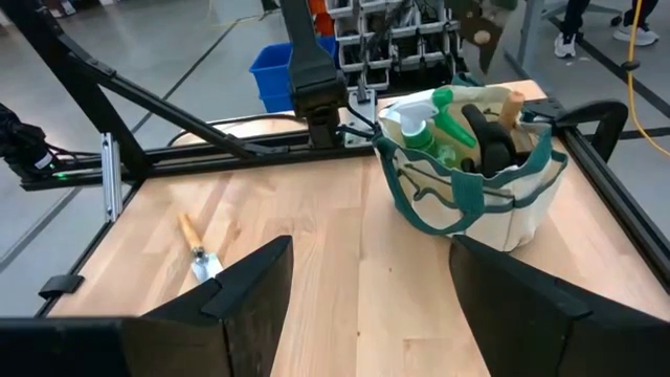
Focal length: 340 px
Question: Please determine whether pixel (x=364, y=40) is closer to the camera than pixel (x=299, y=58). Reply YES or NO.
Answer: NO.

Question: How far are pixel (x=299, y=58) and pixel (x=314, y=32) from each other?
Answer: 4.1 cm.

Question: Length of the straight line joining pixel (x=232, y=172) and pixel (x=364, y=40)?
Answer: 167.8 cm.

